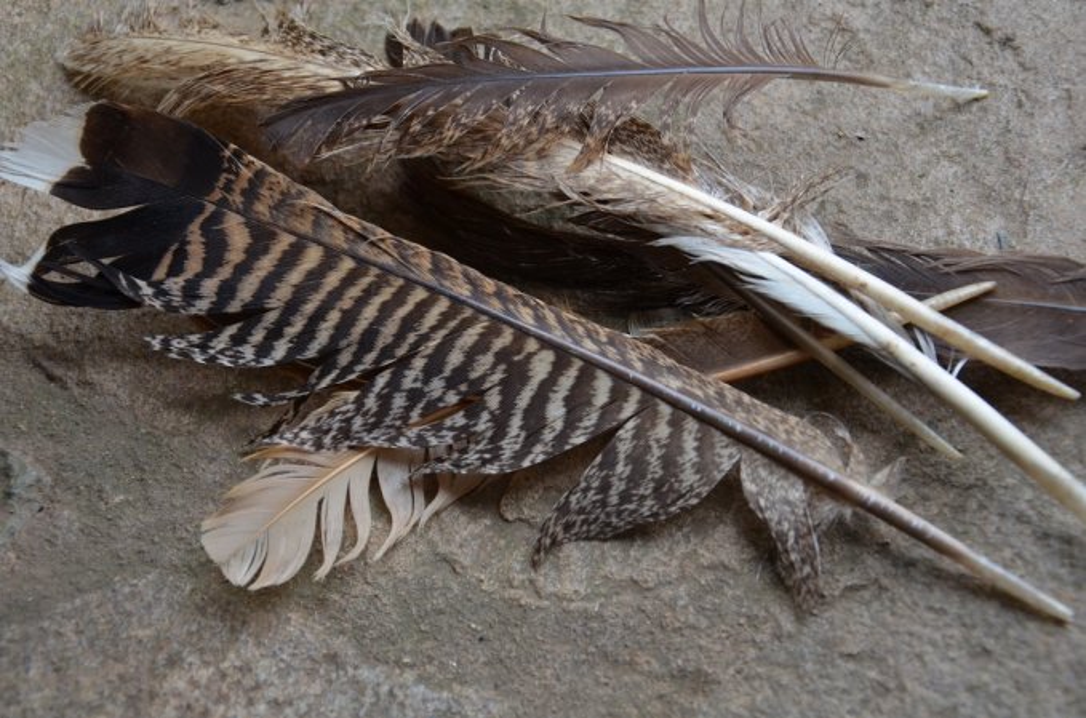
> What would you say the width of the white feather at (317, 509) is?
0.03 m
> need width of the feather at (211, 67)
0.03 m
